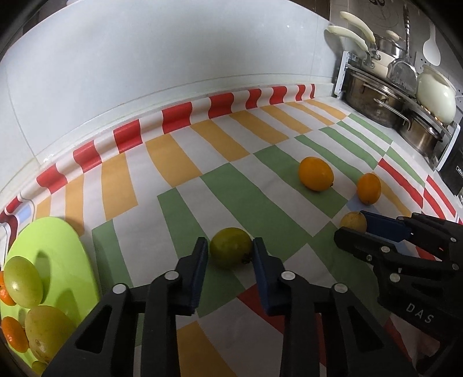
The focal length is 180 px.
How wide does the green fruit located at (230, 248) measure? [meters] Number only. 0.029
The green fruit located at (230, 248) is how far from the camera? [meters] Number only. 0.110
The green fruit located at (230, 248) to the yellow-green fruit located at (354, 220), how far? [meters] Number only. 0.105
